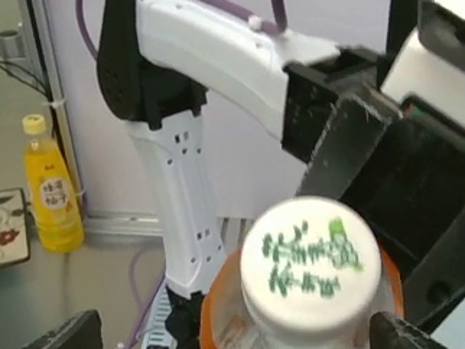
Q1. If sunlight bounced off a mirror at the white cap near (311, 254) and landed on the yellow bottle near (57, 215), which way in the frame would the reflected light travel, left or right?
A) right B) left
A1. B)

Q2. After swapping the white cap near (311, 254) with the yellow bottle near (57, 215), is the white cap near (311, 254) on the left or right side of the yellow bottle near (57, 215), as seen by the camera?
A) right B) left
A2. B)

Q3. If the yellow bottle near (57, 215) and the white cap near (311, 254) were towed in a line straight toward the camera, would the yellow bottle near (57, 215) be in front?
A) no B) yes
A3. A)

